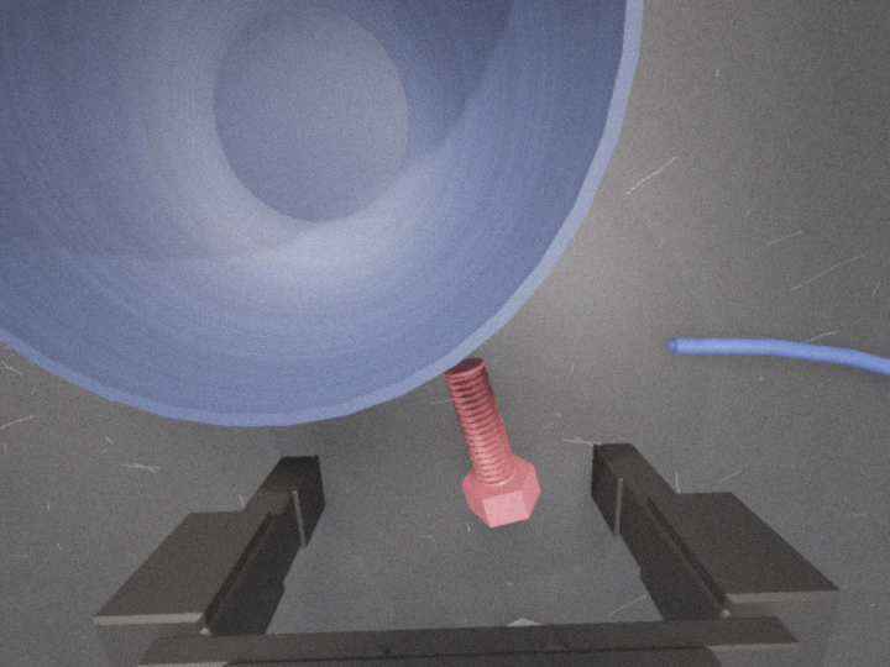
the bowl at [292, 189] forward distance from tips along the approach axis - 14mm
claw alignment to the bowl - 57mm left and 103mm up
Wrist-cam up/down from the tool axis toward the bolt - up
